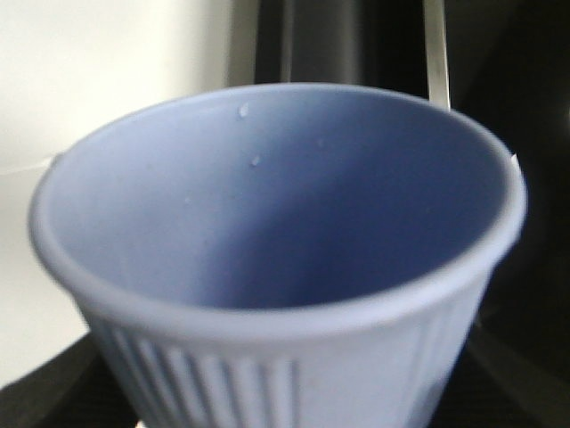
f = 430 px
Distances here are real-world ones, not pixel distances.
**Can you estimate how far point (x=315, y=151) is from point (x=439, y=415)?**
~7.0 cm.

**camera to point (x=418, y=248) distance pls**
~10.9 cm.

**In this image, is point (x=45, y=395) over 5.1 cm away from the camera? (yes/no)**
Yes.

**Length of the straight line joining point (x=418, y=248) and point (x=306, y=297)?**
~4.4 cm.

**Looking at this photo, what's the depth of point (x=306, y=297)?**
~13.9 cm.

